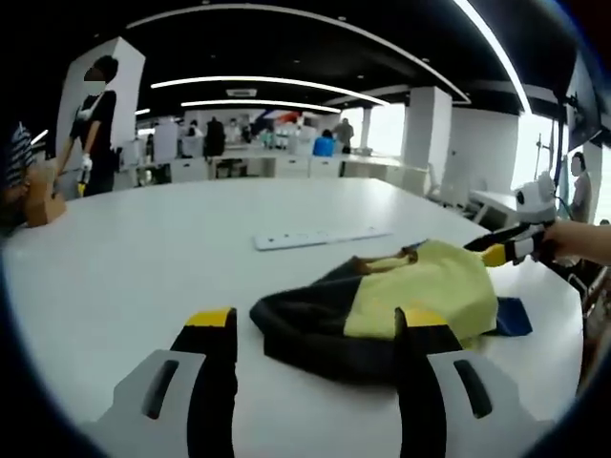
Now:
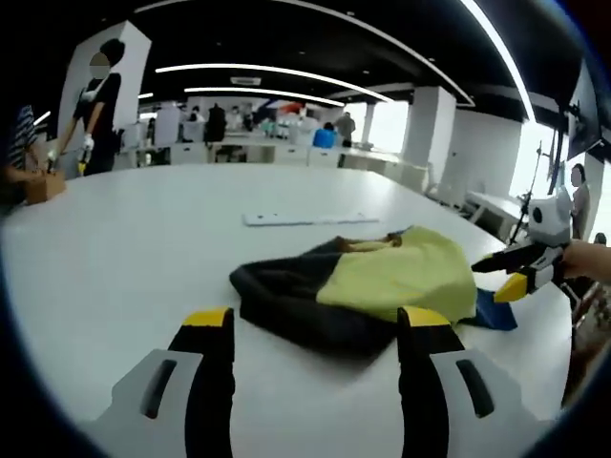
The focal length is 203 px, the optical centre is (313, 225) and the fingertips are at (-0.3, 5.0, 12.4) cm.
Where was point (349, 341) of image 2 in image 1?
[377, 371]
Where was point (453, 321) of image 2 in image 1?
[475, 334]
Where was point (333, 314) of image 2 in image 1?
[361, 346]
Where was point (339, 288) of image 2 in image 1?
[365, 317]
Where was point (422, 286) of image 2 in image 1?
[447, 308]
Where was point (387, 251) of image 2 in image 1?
[406, 270]
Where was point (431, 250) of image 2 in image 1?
[451, 265]
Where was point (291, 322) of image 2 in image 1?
[319, 358]
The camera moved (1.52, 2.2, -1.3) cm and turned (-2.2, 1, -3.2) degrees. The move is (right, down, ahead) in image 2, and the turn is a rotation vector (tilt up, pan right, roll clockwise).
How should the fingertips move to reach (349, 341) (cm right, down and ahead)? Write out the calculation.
Match in image 1: (377, 371)
Lens distortion: too large to triangulate
Estimated depth: about 14.3 cm
Right of the camera: about 2.9 cm
Down from the camera: about 9.3 cm
From the fingertips = (right, down, depth) - fingertips = (2.9, 9.3, 14.3) - (-0.3, 5.0, 12.4) = (3.2, 4.3, 1.9) cm
Would the fingertips close on that exact spot? no
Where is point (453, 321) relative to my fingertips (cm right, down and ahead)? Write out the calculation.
Match in image 1: (475, 334)
Lens distortion: too large to triangulate
Estimated depth: about 15.7 cm
Right of the camera: about 14.6 cm
Down from the camera: about 10.0 cm
From the fingertips = (right, down, depth) - fingertips = (14.6, 10.0, 15.7) - (-0.3, 5.0, 12.4) = (14.9, 5.0, 3.3) cm
Would the fingertips close on that exact spot? no
